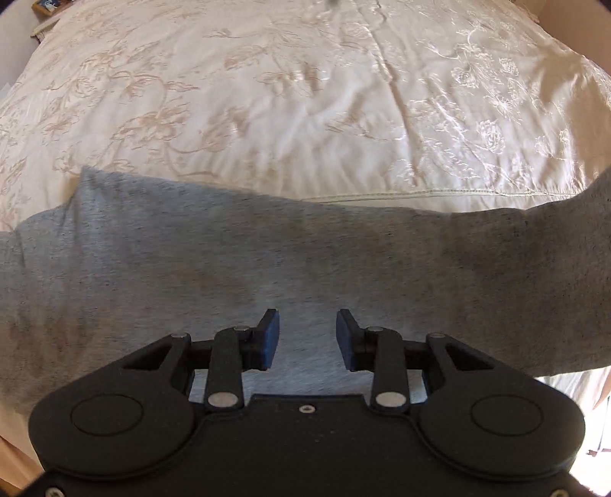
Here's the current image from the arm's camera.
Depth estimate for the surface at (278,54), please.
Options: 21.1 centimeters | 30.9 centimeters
30.9 centimeters
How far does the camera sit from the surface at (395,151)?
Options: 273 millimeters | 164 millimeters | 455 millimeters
273 millimeters
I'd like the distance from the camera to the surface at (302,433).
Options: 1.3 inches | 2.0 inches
2.0 inches
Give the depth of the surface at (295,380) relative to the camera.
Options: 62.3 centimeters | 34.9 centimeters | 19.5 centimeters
19.5 centimeters
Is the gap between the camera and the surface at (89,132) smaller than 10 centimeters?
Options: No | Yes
No
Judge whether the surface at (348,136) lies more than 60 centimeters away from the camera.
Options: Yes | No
No
